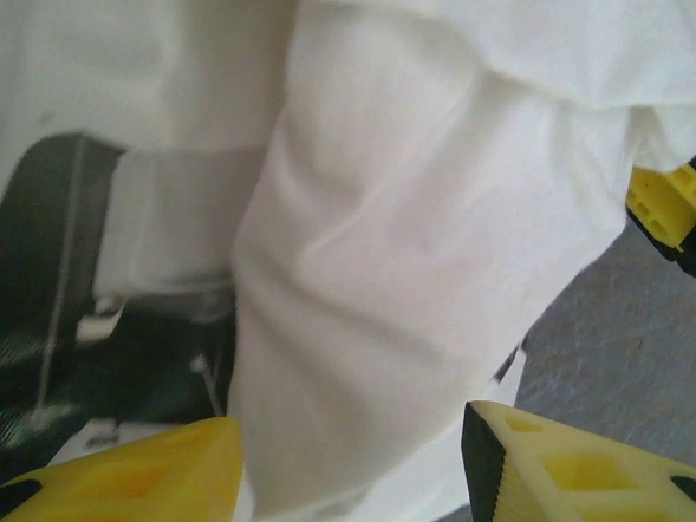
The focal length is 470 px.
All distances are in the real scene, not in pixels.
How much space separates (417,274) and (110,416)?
0.080 meters

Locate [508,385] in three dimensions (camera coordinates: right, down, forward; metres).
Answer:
(0.067, 0.052, 0.195)

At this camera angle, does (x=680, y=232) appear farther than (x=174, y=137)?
Yes

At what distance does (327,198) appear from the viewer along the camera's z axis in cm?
10.1

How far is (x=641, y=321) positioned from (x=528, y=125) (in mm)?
282

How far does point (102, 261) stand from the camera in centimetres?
10.5

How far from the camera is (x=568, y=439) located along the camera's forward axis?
0.075 metres

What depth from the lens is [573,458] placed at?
0.071 m

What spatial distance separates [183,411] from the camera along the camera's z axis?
0.120 metres

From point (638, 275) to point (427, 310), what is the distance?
0.270m

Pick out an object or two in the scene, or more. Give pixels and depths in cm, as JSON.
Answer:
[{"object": "t-shirt", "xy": [422, 242], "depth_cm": 11.0}]

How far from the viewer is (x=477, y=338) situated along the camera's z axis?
11.5cm

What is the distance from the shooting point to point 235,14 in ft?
0.377

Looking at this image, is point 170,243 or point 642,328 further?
point 642,328

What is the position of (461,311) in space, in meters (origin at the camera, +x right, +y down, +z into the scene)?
(0.028, 0.012, 0.113)

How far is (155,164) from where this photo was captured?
0.111 m

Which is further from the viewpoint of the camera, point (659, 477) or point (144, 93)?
point (144, 93)
